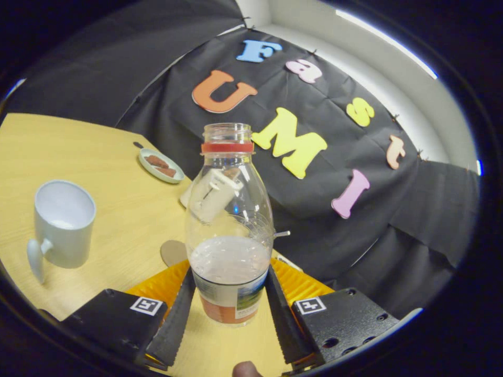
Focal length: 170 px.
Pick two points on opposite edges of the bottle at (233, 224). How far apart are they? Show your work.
Physical size ≈ 5.4 cm
Edges: (186, 223), (272, 225)
Size in the image = √((272 − 186)² + (225 − 223)²) = 86 px
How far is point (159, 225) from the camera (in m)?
0.359
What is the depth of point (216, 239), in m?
0.096
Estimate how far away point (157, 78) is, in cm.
80.6
